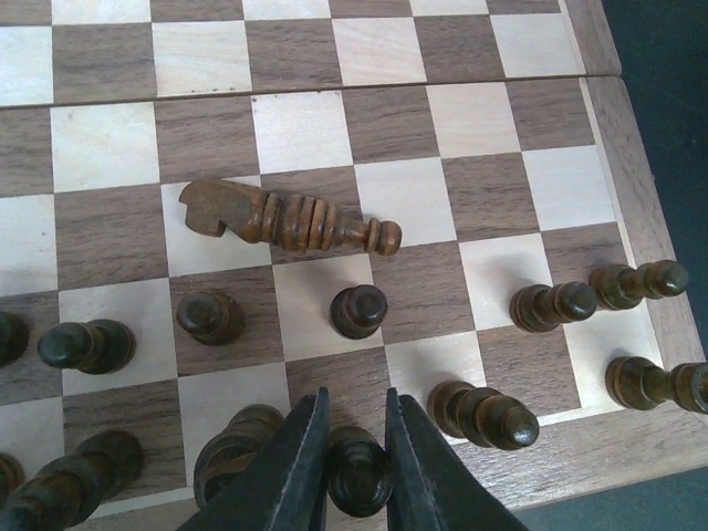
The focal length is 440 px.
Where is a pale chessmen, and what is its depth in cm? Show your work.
Location: (299, 224)
Opposite edges: (181, 201), (400, 242)
Size in the image = √((400 − 181)² + (242 − 201)²) = 223 px
Real size ≈ 6.4 cm
Distance = focal length × real size ÷ size in the image = 440 × 6.4 ÷ 223 = 12.6 cm
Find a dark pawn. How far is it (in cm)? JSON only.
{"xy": [96, 347], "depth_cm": 10.5}
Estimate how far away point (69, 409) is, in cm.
11.8
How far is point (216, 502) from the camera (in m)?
0.052
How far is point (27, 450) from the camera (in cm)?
11.5
